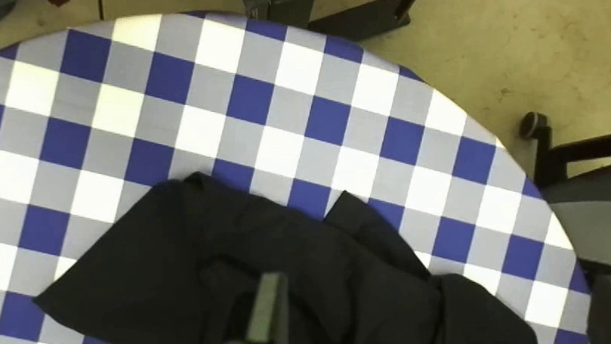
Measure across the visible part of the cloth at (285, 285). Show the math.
True span ~ 47.9 cm
Edge pixels: (96, 243), (535, 341)
Apparent span = sqrt((535 - 96)**2 + (341 - 243)**2) = 450 px
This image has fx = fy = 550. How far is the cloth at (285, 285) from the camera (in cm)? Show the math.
Distance = focal length * true span / apparent span = 550 * 47.9 / 450 = 58.5 cm
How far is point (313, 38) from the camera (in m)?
0.575
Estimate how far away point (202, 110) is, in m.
0.564
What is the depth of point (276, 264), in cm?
56.8
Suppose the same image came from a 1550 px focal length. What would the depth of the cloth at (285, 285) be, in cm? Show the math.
Distance = focal length * true span / apparent span = 1550 * 47.9 / 450 = 165.0 cm
